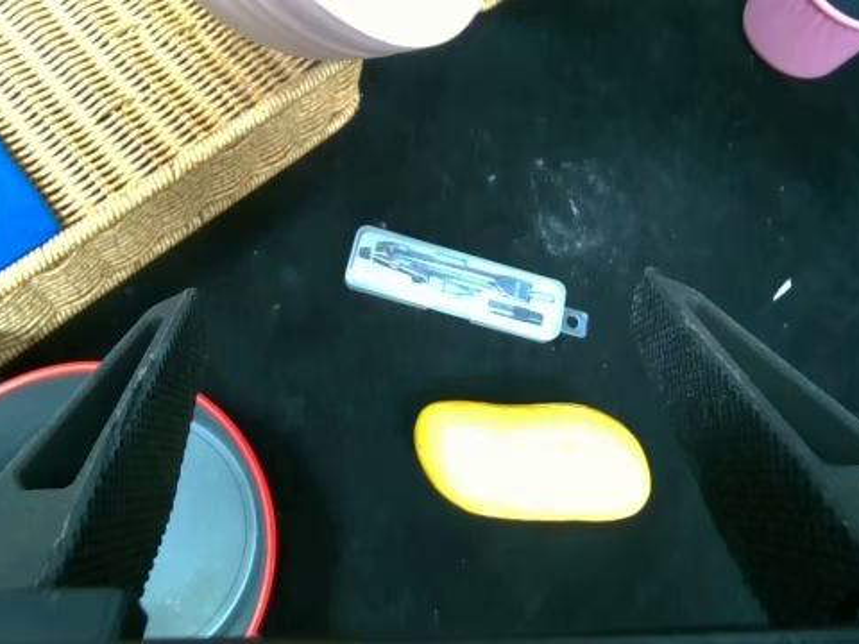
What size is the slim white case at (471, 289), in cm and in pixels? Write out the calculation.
Actual size: about 14.5 cm
Opposite edges: (352, 255), (587, 322)
Size in the image = sqrt((587 - 352)^2 + (322 - 255)^2) = 244 px
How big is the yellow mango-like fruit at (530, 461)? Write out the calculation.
Actual size: about 11.2 cm
Opposite edges: (420, 458), (647, 465)
Size in the image = sqrt((647 - 420)^2 + (465 - 458)^2) = 227 px
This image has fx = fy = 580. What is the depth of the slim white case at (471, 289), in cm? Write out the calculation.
Distance from the camera = focal length * actual size / size in the image = 580 * 14.5 / 244 = 34.5 cm
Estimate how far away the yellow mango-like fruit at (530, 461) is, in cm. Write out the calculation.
Distance from the camera = focal length * actual size / size in the image = 580 * 11.2 / 227 = 28.6 cm
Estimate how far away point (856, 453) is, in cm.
7.9
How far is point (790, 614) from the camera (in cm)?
7.8
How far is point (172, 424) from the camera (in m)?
0.098
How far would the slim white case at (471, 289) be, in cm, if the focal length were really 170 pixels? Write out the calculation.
Distance from the camera = focal length * actual size / size in the image = 170 * 14.5 / 244 = 10.1 cm
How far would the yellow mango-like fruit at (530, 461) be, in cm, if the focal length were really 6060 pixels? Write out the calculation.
Distance from the camera = focal length * actual size / size in the image = 6060 * 11.2 / 227 = 299.0 cm
